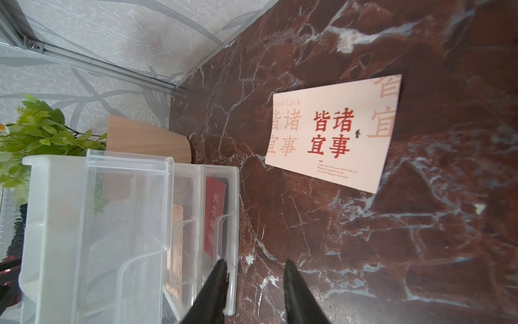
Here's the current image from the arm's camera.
> If the red card at <211, 200> were picked up and set down right beside the beige postcard, would it have moved mostly toward the camera or away from the camera?
A: toward the camera
B: away from the camera
A
> A vertical line sweeps across the photo from left to right. Which does it reach last, the red card at <211, 200> or the beige postcard?
A: the red card
B: the beige postcard
B
> Which side of the red card at <211, 200>, right or left as the camera sees it, would you poke so that it slides closer to the beige postcard?
A: right
B: left
B
> Suppose you list the objects from nearest to farthest relative to the camera. Is the red card at <211, 200> listed earlier than the beige postcard?
A: no
B: yes
A
> Using the usual image convention with the origin at the top-left corner, which has a smaller row index: the beige postcard or the red card at <211, 200>?
A: the red card
B: the beige postcard
B
